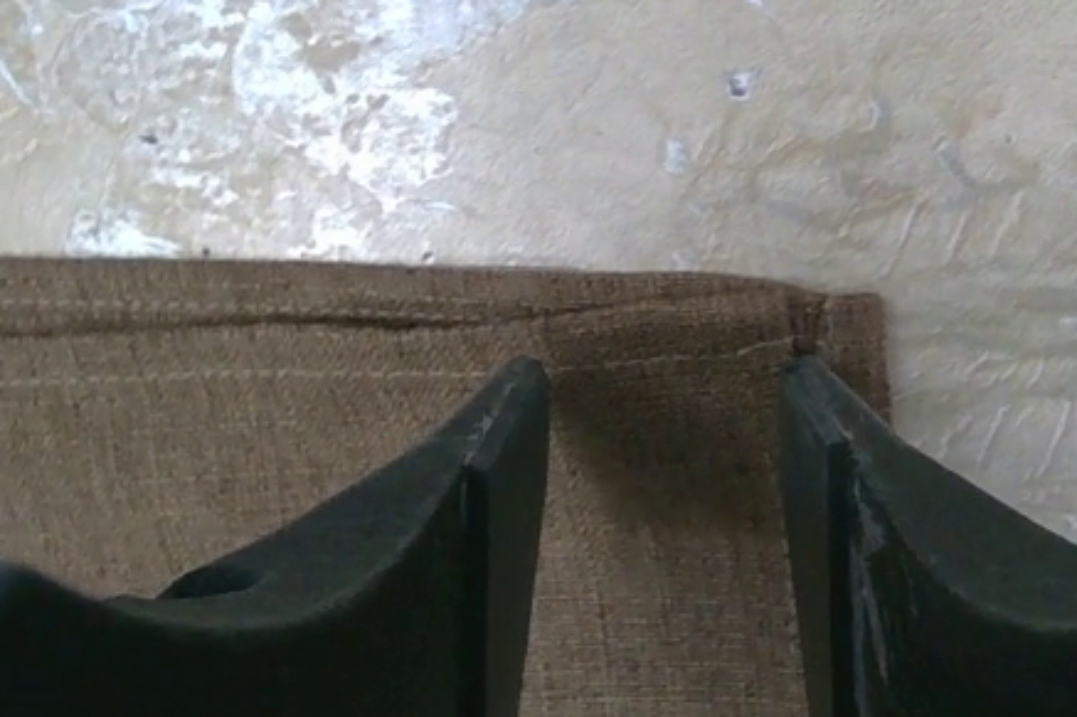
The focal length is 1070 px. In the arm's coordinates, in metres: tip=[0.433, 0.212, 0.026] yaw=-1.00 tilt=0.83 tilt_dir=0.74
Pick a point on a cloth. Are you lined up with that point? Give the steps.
Cloth: pixel (82, 420)
Going straight down, the gripper lands at: (677, 365)
Error right in the image: about -0.100 m
Error up in the image: about -0.012 m
Image right, in the arm's axes = (cos(yaw), sin(yaw)) = (cos(-1.00), sin(-1.00)) = (0.540, -0.841)
Image up, in the arm's axes = (-sin(yaw), cos(yaw)) = (0.841, 0.540)
Move = error right * image right + error up * image up = -0.100 * (0.540, -0.841) + (-0.012) * (0.841, 0.540) = (-0.064, 0.078) m
New position = tip + move = (0.433, 0.212) + (-0.064, 0.078) = (0.369, 0.290) m
Length of the move = sqrt((-0.064)^2 + 0.078^2) = 0.101 m
Lined up (within 0.02 m)? 0.101 >= 0.02, so no
